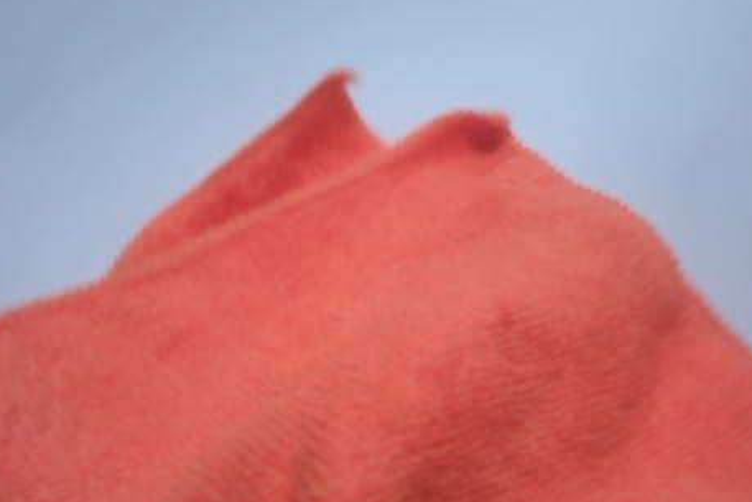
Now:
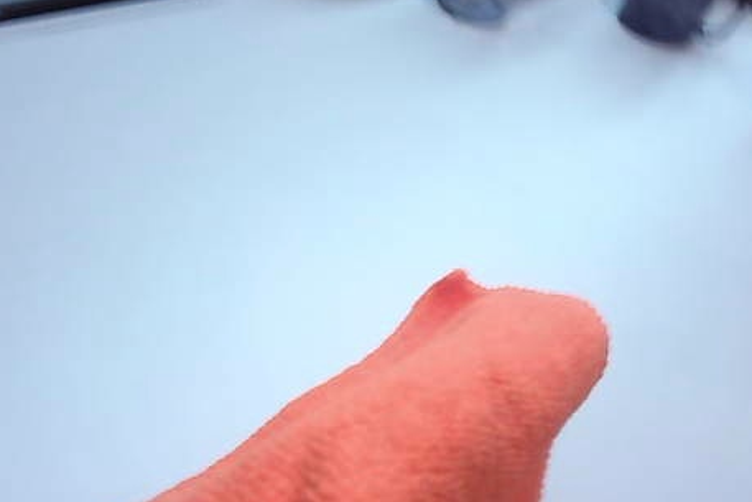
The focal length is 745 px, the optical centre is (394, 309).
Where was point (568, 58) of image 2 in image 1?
out of view
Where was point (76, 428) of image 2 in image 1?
out of view
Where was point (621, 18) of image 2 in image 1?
out of view
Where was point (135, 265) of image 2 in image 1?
out of view
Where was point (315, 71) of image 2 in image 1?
out of view
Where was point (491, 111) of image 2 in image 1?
out of view
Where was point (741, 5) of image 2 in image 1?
out of view
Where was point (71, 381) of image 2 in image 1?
out of view
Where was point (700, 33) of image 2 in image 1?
out of view
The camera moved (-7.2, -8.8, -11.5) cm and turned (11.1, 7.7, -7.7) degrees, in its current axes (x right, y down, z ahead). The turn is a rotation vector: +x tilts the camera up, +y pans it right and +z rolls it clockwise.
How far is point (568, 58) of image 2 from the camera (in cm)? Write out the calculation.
Match in image 1: out of view, so can't triangulate
Depth by eye ≈ 59.7 cm
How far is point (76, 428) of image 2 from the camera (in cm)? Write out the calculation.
Match in image 1: out of view, so can't triangulate
Depth by eye ≈ 30.1 cm
